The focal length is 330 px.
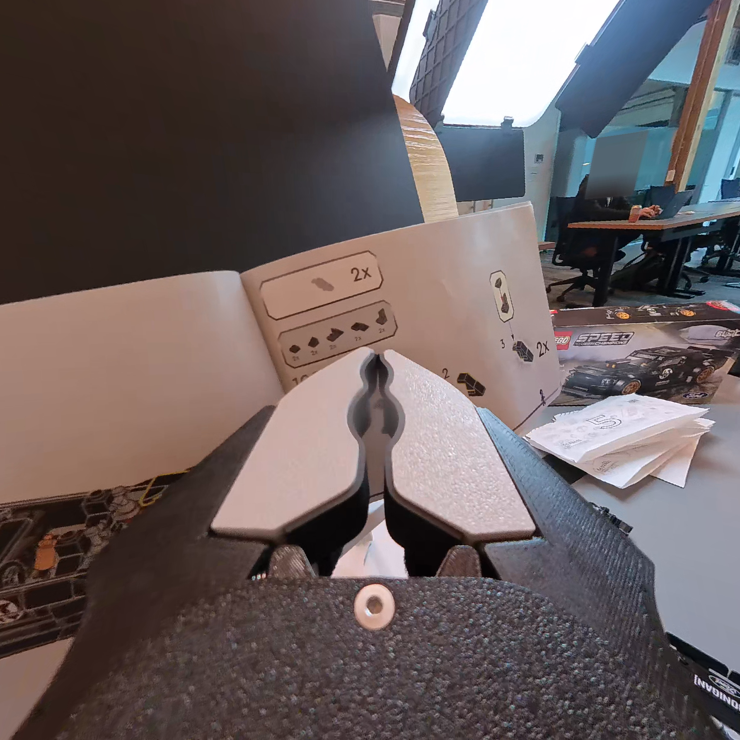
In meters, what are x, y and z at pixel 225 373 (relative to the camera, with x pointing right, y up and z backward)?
(-0.053, -0.001, -0.125)

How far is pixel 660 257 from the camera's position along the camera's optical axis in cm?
334.7

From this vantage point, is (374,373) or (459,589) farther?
(374,373)

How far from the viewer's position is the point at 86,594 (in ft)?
0.310

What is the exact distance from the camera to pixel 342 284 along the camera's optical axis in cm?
14.7

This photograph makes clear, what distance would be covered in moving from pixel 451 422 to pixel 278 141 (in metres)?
0.159

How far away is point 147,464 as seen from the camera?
0.110 m

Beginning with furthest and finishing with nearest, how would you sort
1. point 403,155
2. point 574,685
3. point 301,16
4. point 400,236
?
point 403,155
point 301,16
point 400,236
point 574,685

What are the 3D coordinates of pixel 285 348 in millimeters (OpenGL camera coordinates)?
(-37, 10, -150)

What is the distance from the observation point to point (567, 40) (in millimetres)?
324

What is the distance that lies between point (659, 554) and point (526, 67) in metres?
0.484

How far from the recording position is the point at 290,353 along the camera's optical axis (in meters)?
0.150

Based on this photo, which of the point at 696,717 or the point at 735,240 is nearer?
the point at 696,717

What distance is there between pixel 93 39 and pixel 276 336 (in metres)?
0.119

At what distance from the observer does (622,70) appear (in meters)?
0.344

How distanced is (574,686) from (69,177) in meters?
0.179

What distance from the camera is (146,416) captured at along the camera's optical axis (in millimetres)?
110

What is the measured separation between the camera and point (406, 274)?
6.20 inches

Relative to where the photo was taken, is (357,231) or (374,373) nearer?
(374,373)

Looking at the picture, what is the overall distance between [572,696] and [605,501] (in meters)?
0.403

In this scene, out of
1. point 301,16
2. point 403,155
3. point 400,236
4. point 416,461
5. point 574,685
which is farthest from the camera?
point 403,155

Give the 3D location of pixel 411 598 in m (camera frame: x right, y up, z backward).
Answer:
(0.006, -0.034, -0.049)

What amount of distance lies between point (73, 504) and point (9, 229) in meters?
0.085
